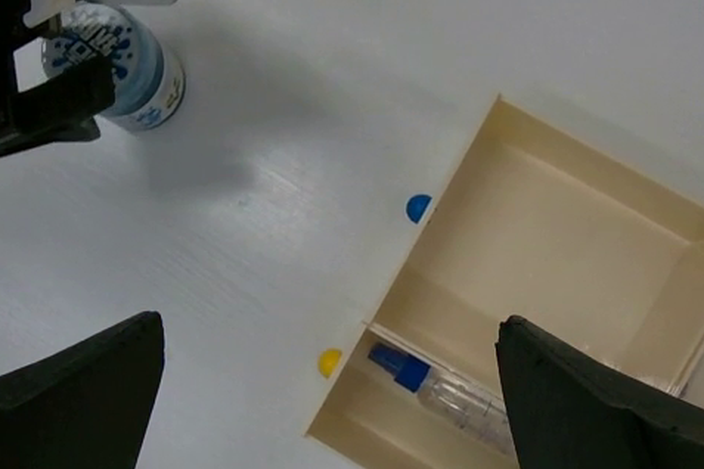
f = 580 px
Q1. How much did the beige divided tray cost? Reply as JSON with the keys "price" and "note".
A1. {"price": null, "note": "The photo can't show what the tray cost."}

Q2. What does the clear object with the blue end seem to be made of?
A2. It seems to be made of transparent plastic.

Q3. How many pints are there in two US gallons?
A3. 16 pints

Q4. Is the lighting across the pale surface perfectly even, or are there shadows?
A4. It's uneven, with soft shadows on the surface.

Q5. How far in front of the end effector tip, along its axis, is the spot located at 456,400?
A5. Estimated 0.088 m.

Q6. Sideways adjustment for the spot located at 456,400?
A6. Approximately 0.074 m to the right.

